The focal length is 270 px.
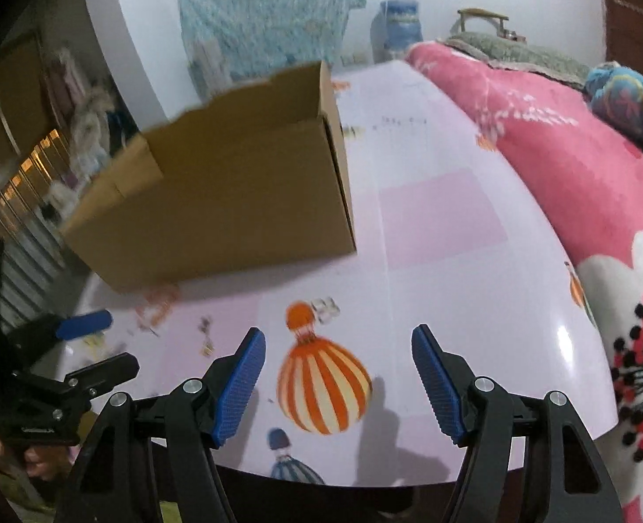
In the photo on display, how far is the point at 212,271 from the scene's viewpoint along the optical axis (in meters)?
0.23

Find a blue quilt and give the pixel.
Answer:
(631, 104)

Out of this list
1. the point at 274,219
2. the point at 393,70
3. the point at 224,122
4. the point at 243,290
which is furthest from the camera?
the point at 393,70

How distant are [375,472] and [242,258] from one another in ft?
0.59

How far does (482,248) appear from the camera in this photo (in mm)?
172

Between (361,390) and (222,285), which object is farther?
(222,285)

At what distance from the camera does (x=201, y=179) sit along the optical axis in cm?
14.6

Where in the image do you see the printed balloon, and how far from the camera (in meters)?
[324, 389], 0.151 meters

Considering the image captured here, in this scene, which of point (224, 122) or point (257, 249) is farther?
point (224, 122)

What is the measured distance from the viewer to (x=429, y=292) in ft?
0.56

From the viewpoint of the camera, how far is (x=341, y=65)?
1571 millimetres

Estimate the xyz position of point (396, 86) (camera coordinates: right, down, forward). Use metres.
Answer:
(0.135, -0.332, 0.418)

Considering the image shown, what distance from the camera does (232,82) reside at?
1.58 m

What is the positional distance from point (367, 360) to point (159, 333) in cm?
18.6

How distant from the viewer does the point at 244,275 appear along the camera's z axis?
0.23 m

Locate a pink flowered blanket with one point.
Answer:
(574, 174)

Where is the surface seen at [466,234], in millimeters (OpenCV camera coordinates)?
(111, -21, 184)

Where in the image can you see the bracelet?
[159,308]

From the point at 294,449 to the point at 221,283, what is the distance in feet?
0.49

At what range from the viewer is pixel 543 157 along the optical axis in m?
0.18

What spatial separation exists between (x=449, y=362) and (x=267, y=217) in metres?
0.14
